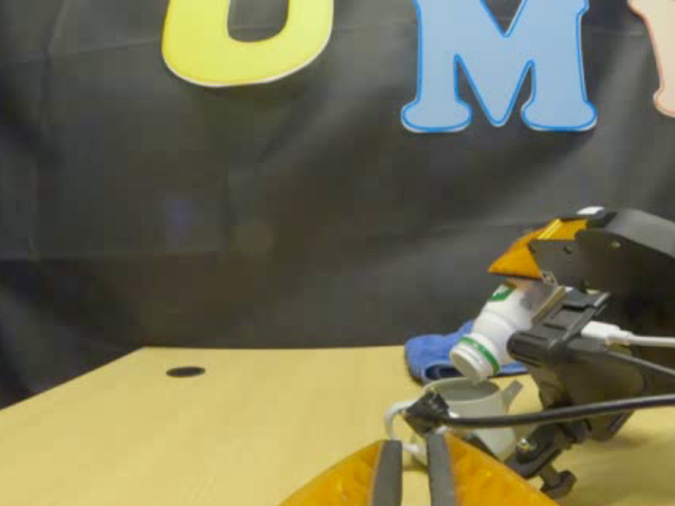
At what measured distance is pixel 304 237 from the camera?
82.5cm

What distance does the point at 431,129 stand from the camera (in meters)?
0.80

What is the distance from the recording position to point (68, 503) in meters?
0.30

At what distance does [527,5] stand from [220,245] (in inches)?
28.59

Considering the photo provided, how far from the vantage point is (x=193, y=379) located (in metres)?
0.67

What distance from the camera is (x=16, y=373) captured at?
2.621 ft

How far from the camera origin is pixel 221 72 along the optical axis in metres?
0.79

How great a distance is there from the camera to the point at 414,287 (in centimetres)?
82.7

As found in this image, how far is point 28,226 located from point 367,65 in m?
0.68

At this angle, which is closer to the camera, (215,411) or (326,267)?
(215,411)

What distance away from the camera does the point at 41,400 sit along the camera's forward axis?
1.795ft

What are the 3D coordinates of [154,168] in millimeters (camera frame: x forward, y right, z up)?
(805, -313, 155)

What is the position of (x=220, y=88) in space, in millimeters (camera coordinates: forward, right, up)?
(793, -205, 306)

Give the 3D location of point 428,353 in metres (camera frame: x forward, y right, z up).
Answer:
(0.646, 0.116, -0.150)

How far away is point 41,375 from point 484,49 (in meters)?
1.05

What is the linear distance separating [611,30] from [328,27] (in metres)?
0.54

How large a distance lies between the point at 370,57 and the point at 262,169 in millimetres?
280

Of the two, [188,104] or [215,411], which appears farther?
[188,104]

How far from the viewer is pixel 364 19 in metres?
0.79

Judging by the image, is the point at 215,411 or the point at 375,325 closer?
the point at 215,411

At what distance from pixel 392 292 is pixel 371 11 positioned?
549 millimetres
